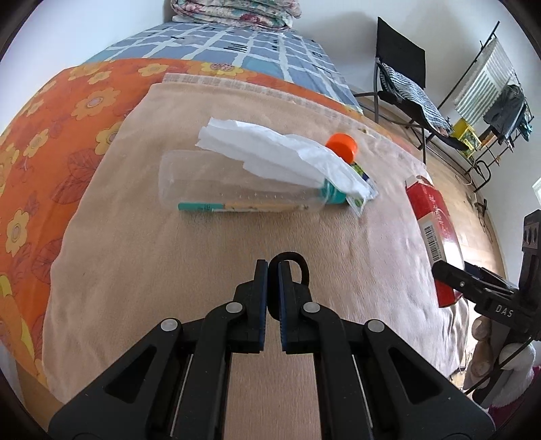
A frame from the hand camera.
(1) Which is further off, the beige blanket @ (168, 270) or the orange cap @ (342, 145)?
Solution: orange cap
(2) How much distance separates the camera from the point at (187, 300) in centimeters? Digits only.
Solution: 15.2
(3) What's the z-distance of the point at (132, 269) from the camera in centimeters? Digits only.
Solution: 14.7
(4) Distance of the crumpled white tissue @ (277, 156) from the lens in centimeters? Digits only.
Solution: 14.4
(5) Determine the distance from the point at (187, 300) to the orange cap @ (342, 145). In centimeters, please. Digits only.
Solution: 25.6
